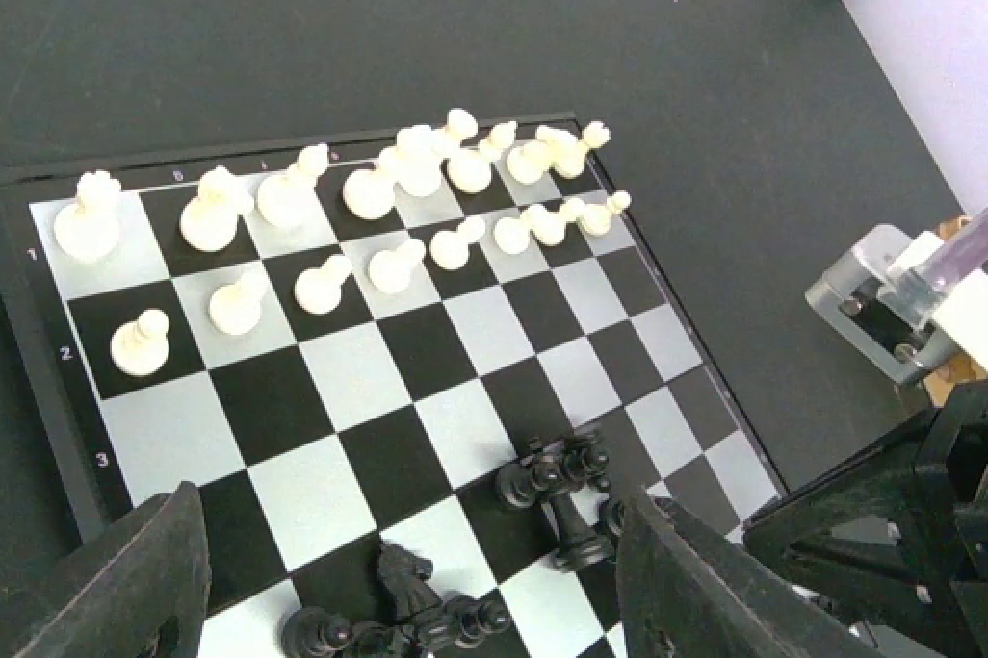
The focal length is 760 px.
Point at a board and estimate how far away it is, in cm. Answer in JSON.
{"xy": [341, 433], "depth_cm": 23.8}
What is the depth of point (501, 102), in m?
0.39
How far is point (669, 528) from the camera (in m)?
0.08
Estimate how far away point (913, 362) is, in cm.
21.1
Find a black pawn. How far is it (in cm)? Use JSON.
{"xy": [316, 635], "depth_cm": 19.5}
